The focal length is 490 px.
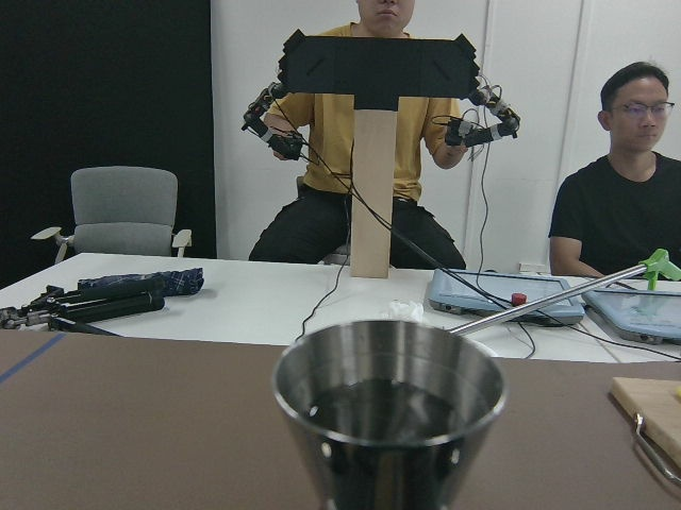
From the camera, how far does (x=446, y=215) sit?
2.48 metres

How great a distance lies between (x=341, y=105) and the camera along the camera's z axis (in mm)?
1547

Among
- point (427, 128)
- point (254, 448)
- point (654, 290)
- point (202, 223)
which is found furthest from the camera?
point (202, 223)

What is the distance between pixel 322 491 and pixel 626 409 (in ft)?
1.22

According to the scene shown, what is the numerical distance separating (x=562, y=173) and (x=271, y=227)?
5.327ft

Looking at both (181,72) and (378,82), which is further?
(181,72)

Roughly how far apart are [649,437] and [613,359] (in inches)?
16.97

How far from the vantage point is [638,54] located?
7.394ft

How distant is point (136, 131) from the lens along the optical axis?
7.271ft

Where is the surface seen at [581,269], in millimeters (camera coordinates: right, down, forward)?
(756, 36, 1556)

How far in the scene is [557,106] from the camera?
232.7cm

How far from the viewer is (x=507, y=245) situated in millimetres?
2522

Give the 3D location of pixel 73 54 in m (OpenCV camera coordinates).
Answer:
(-1.155, -0.879, 2.130)

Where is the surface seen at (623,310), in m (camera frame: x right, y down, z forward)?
(0.554, 0.104, 0.971)

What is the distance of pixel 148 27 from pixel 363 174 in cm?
152.8

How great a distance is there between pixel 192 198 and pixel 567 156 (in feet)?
5.89

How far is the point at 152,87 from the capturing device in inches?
85.57

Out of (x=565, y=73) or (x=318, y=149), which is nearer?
(x=318, y=149)

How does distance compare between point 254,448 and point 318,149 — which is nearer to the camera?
point 254,448

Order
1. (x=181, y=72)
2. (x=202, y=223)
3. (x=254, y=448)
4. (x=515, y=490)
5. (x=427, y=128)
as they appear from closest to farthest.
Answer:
(x=515, y=490) → (x=254, y=448) → (x=427, y=128) → (x=181, y=72) → (x=202, y=223)

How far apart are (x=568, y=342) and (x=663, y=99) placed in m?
1.00

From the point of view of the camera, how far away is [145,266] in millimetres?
1217

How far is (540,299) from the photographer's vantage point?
1.02 metres
